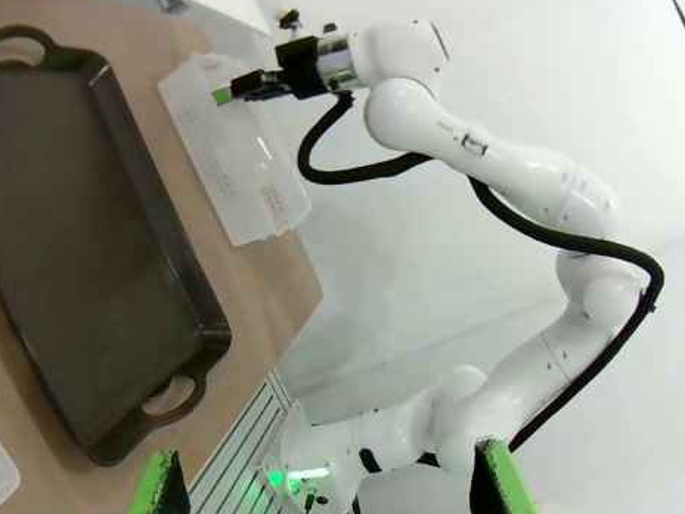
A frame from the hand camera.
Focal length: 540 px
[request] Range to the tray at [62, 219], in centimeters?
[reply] 45.5 cm.
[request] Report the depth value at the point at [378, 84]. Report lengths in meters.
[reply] 0.716 m.
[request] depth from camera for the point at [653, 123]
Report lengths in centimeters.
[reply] 154.1 cm.
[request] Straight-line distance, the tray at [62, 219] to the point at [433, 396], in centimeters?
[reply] 72.0 cm.
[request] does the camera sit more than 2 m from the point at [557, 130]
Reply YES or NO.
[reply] NO.
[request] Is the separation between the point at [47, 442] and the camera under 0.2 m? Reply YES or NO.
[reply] NO.
